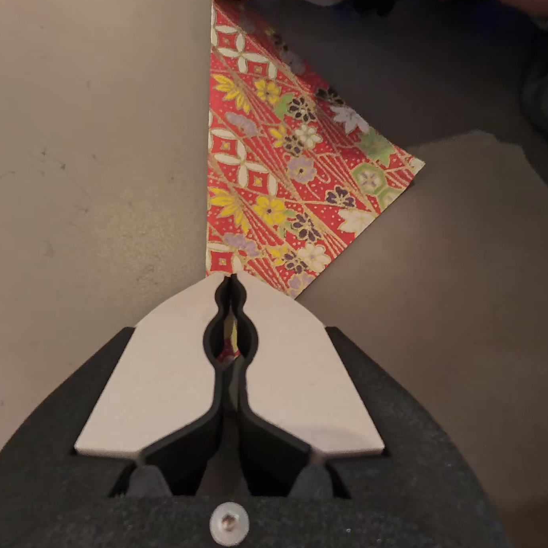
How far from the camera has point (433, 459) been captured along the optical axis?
2.49 inches

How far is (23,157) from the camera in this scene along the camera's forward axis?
0.452 ft

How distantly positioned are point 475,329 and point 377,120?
0.383ft

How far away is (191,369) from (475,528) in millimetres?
61

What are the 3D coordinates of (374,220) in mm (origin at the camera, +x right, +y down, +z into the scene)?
(48, -25, 169)

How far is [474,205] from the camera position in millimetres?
184

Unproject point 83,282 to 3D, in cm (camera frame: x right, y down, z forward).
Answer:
(-8.4, 0.4, 13.1)

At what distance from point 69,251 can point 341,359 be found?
0.12 m

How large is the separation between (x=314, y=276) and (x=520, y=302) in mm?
105

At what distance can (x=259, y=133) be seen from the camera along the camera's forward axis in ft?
0.55

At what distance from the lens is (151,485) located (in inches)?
2.02

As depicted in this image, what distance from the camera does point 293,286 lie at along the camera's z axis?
151 millimetres

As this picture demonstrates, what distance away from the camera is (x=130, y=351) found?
0.08m

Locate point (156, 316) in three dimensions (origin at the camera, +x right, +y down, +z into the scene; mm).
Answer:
(-37, 13, 94)

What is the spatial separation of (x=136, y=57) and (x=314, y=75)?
9.2 centimetres

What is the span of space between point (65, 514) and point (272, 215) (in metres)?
0.13

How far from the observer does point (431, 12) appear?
20.9 cm

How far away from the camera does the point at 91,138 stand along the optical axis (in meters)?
0.15
